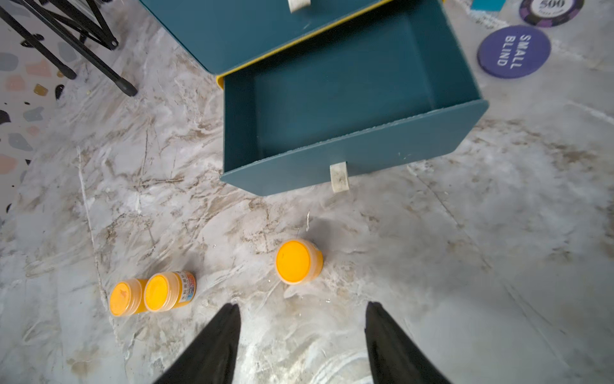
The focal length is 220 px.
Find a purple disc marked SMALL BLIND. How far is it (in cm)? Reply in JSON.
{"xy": [513, 52], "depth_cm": 18.3}
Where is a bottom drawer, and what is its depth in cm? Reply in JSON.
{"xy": [348, 152], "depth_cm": 16.0}
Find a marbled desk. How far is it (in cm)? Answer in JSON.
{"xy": [498, 265], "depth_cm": 15.4}
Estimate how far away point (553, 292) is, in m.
0.141
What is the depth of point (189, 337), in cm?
22.2
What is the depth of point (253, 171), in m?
0.173
